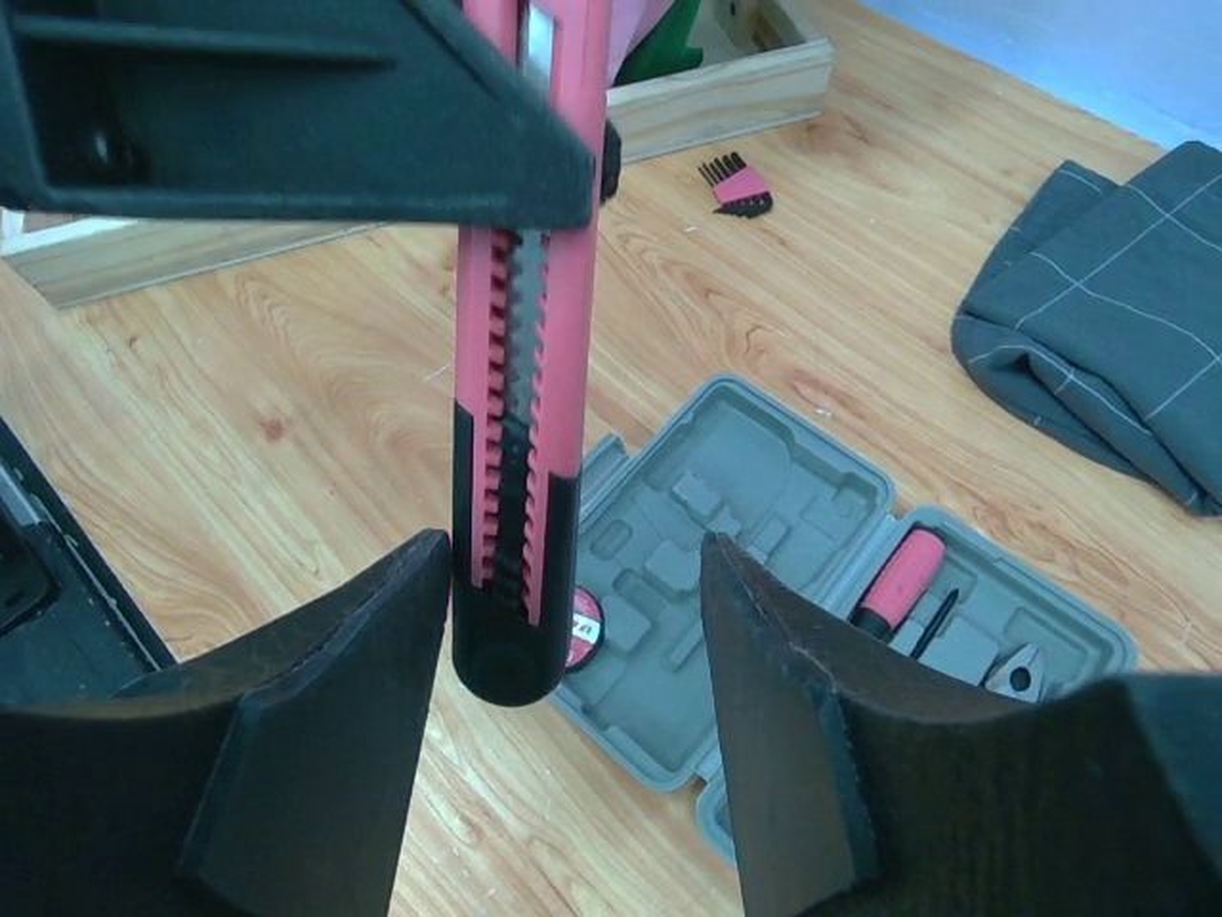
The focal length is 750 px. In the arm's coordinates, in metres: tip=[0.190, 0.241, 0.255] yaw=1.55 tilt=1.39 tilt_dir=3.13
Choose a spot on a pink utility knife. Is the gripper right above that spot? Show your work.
Pink utility knife: pixel (524, 276)
Spot straight below the gripper: (573, 551)
Offset right in the image ≈ -0.007 m
Offset up in the image ≈ 0.033 m
Image right, in the arm's axes = (cos(yaw), sin(yaw)) = (cos(1.55), sin(1.55)) = (0.021, 1.000)
Image up, in the arm's axes = (-sin(yaw), cos(yaw)) = (-1.000, 0.021)
Move = offset right × image right + offset up × image up = -0.007 × (0.021, 1.000) + 0.033 × (-1.000, 0.021) = (-0.033, -0.006) m
New position = tip + move = (0.190, 0.241) + (-0.033, -0.006) = (0.157, 0.235) m
Distance to move = √((-0.033)² + (-0.006)²) = 0.034 m
Lined up (within 0.02 m)? 0.034 ≥ 0.02, so no
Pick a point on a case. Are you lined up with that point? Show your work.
Case: pixel (739, 467)
Spot straight below the gripper: (573, 551)
Offset right in the image ≈ 0.076 m
Offset up in the image ≈ 0.146 m
Image right, in the arm's axes = (cos(yaw), sin(yaw)) = (cos(1.55), sin(1.55)) = (0.021, 1.000)
Image up, in the arm's axes = (-sin(yaw), cos(yaw)) = (-1.000, 0.021)
Move = offset right × image right + offset up × image up = 0.076 × (0.021, 1.000) + 0.146 × (-1.000, 0.021) = (-0.144, 0.079) m
New position = tip + move = (0.190, 0.241) + (-0.144, 0.079) = (0.046, 0.320) m
Distance to move = √((-0.144)² + 0.079²) = 0.164 m
Lined up (within 0.02 m)? 0.164 ≥ 0.02, so no
